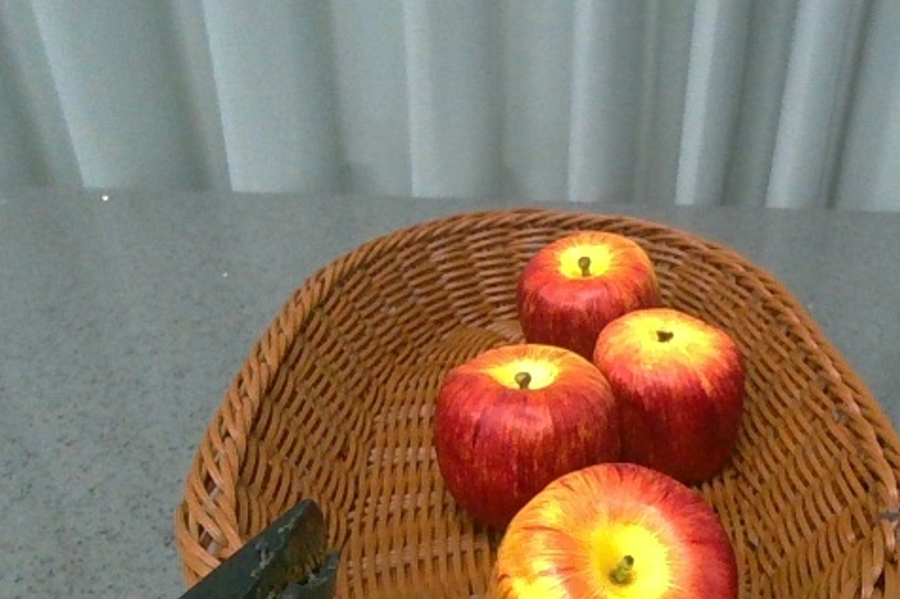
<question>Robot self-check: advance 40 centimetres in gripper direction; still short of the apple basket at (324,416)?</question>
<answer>No</answer>
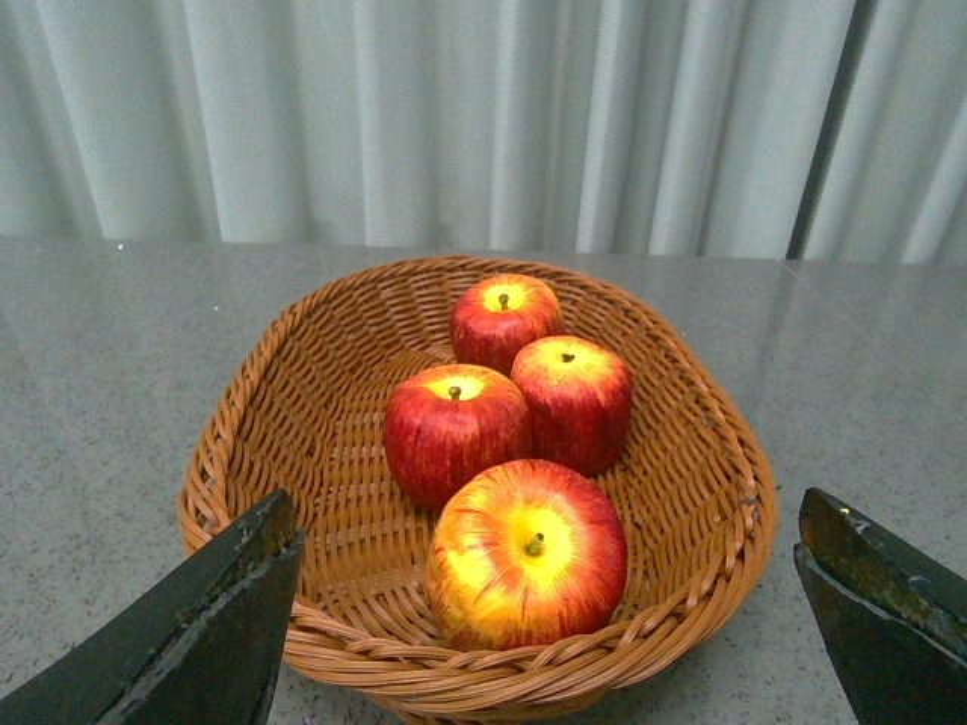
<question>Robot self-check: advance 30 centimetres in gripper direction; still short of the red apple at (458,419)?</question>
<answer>No</answer>
